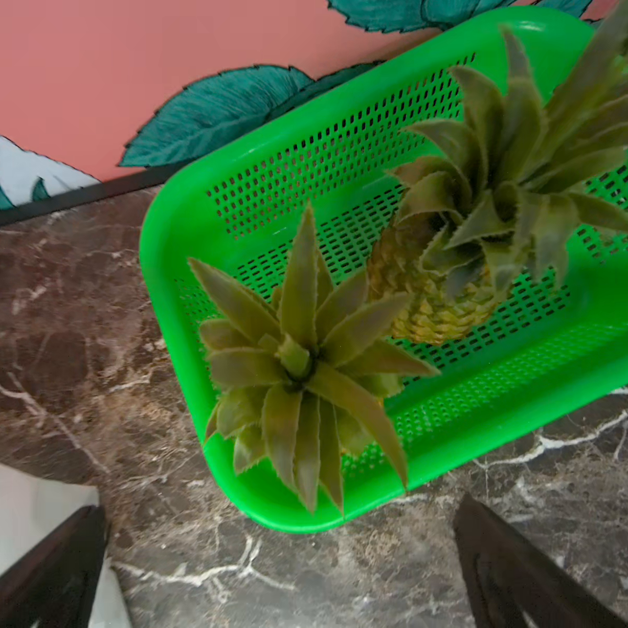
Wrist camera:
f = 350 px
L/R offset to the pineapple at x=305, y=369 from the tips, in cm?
1.1 centimetres right
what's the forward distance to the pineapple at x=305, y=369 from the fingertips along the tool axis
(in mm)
approximately 52 millimetres
